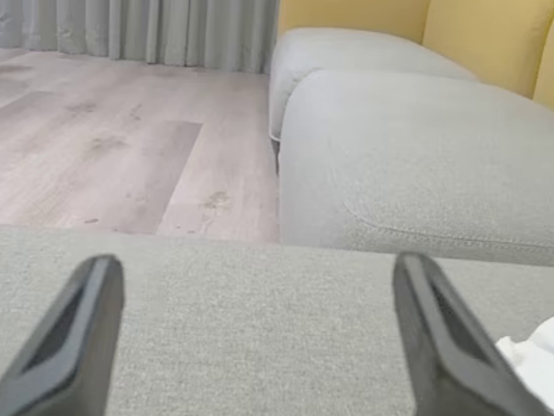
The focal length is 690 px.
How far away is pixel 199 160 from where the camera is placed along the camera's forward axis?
2.084 metres

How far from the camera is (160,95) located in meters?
2.937

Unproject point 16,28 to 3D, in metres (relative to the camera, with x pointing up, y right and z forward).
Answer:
(0.984, -1.429, 3.722)

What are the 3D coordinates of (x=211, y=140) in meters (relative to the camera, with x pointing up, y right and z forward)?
(0.224, -0.217, 2.296)

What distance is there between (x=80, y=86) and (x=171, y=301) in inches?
106.58

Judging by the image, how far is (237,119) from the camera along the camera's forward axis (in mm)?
2671

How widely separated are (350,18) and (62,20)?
1704 millimetres

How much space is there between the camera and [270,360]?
35.0 centimetres

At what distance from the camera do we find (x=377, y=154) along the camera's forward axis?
92.0cm

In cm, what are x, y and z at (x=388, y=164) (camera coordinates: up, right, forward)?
(5.4, 14.0, 86.9)

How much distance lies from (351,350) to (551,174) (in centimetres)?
59.4

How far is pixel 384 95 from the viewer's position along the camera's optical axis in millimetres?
1299

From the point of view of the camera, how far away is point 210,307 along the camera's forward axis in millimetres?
399

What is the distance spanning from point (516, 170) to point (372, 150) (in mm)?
186

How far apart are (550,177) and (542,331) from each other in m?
0.513

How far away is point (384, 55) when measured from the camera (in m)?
2.077

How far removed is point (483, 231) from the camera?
72.4cm

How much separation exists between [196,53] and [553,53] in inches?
95.99
